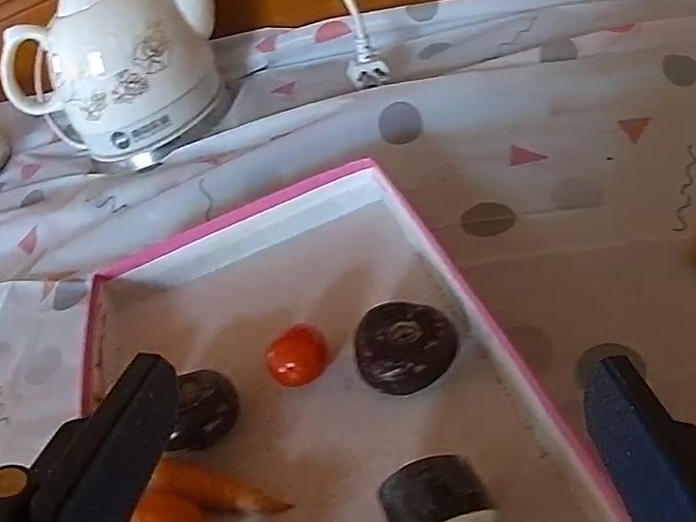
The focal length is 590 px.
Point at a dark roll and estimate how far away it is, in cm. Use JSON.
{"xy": [439, 509], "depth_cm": 16.8}
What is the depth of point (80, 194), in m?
0.47
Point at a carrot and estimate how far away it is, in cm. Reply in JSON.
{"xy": [220, 488], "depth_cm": 21.2}
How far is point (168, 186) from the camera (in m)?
0.43
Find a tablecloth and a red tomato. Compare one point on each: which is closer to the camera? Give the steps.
Tablecloth: at (625, 142), depth ≈ 36.1 cm
Red tomato: at (297, 355), depth ≈ 25.0 cm
Compare the depths: 25.0 < 36.1
Answer: red tomato
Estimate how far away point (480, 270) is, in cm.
29.7
